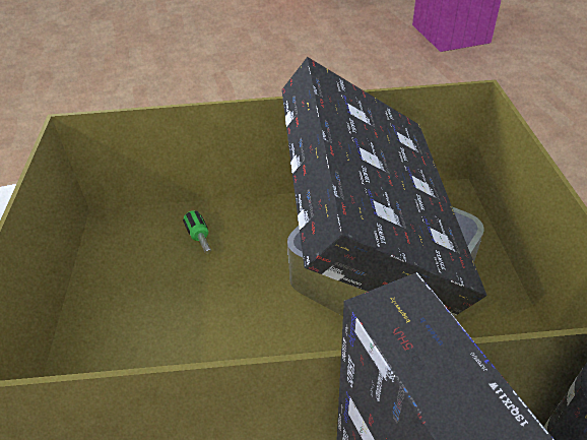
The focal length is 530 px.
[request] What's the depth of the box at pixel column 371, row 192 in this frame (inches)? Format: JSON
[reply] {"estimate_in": 20.3}
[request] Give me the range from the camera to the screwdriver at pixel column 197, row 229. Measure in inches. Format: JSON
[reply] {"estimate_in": 28.9}
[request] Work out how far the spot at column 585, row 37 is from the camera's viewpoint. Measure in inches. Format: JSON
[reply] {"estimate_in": 98.0}
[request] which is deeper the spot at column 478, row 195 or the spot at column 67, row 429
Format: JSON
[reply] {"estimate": "spot at column 478, row 195"}
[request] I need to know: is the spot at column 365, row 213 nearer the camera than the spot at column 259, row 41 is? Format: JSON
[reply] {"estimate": true}
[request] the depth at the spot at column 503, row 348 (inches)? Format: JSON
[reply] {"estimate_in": 17.1}
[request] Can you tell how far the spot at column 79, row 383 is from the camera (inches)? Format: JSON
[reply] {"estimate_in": 16.5}
